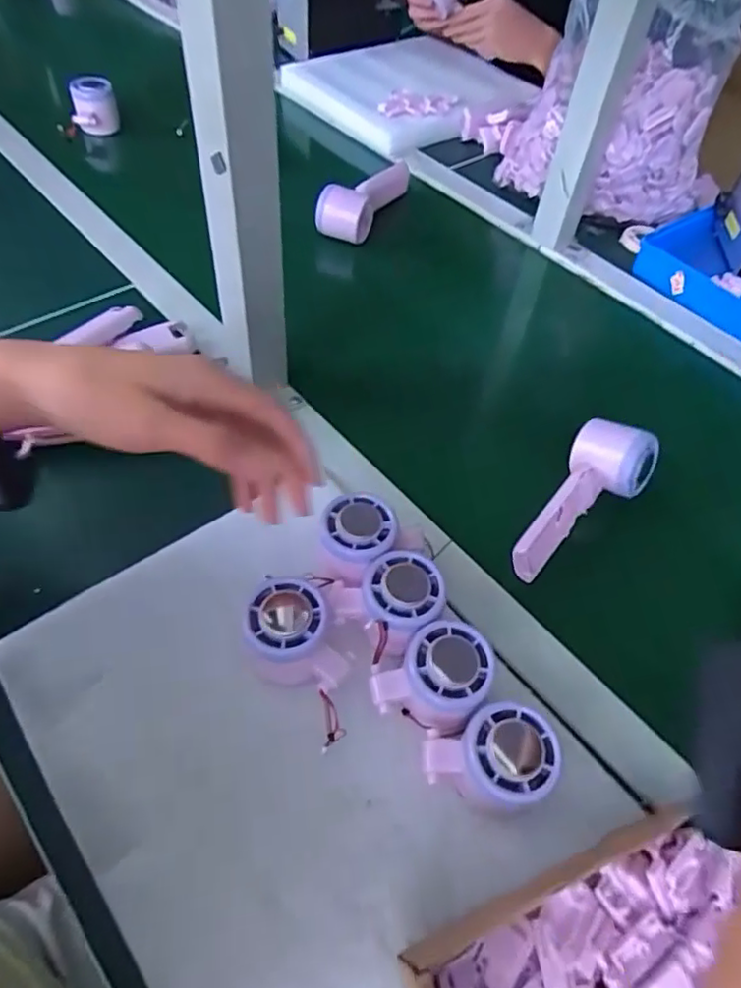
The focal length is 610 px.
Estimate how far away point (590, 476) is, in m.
0.476
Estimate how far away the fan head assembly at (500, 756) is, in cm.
36.1
